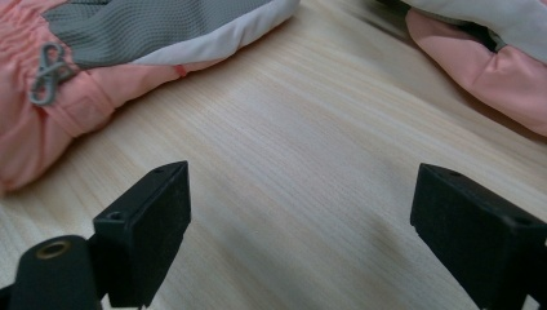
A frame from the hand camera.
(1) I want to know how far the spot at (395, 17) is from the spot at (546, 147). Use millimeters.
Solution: 107
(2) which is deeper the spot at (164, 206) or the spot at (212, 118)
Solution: spot at (212, 118)
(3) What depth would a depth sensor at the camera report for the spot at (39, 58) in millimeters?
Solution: 119
